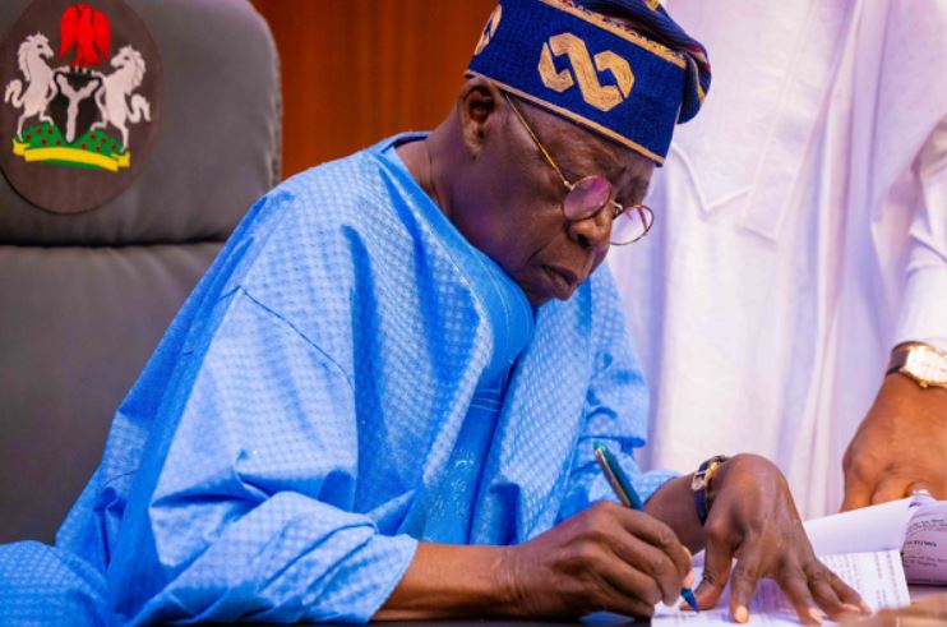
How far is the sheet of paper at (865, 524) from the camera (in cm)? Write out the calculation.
Edge pixels: (807, 535), (914, 511)
Real span: about 9.7 cm
Span in pixels = sqrt((914 - 807)^2 + (535 - 511)^2) = 110 px
Focal length: about 2370 px
Distance = focal length * real span / span in pixels = 2370 * 9.7 / 110 = 209.0 cm
